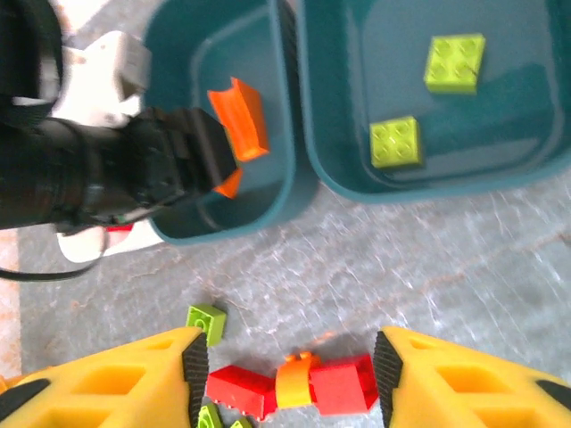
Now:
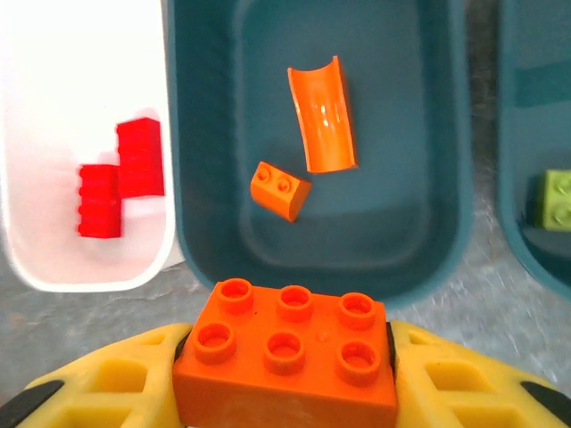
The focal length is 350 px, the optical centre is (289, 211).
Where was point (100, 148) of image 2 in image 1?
hidden
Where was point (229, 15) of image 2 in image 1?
[187, 67]
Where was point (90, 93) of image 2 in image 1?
hidden
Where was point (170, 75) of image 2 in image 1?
[140, 107]
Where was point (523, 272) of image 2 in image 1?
[380, 207]
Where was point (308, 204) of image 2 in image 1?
[242, 184]
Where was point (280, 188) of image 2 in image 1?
hidden
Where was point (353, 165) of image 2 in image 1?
[261, 149]
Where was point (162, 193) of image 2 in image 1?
hidden
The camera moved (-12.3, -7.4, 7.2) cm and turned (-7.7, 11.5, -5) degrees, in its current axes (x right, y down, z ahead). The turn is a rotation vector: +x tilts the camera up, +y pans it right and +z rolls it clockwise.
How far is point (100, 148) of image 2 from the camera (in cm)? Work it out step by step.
Same point in image 1: hidden, so can't triangulate
Estimated depth ≈ 31.8 cm
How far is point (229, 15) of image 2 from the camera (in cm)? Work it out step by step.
Same point in image 1: (187, 67)
Lens distortion: small
With the camera's turn undone = (187, 67) rotated by (7.7, -11.5, 5) degrees = (112, -20)
Disparity in x = 112 − 229 = -117 px
Pixels from centre = 112 − 289 = -177 px
Depth = (focal length × move right − pixels from centre × move ahead) / disparity = (350 × (-12.3) − (-177) × 7.2) / (-117) = (-4305 − (-1274.4)) / (-117) = -3030.6 / (-117) = 25.9 cm
